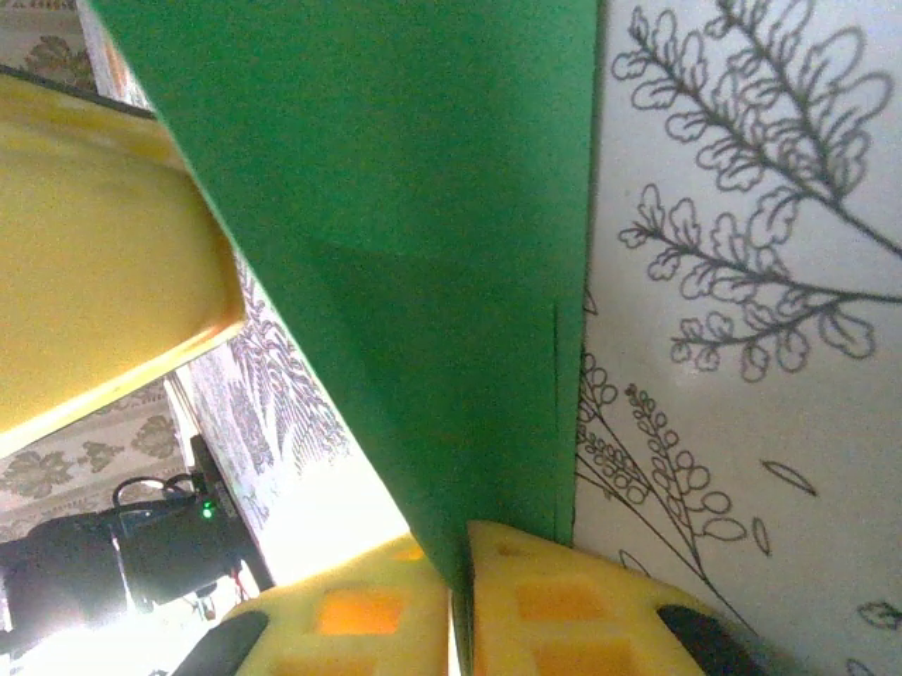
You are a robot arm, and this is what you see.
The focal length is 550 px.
whats the distance to the green paper at (386, 151) from the gripper fingers
(1) 30 mm
(2) 44 mm
(3) 64 mm
(4) 94 mm
3
